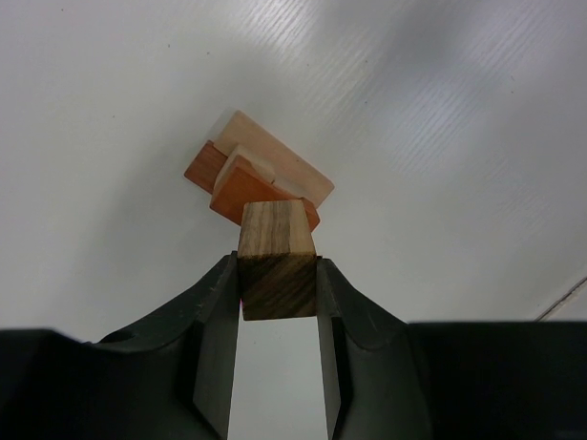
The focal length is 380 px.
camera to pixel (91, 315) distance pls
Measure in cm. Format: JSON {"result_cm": 31.8}
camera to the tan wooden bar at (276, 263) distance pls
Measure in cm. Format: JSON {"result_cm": 13.8}
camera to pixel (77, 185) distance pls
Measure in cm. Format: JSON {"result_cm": 27.3}
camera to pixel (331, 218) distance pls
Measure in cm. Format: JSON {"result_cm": 30.5}
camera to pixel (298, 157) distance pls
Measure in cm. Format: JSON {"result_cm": 27.4}
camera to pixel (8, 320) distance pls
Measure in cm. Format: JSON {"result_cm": 31.1}
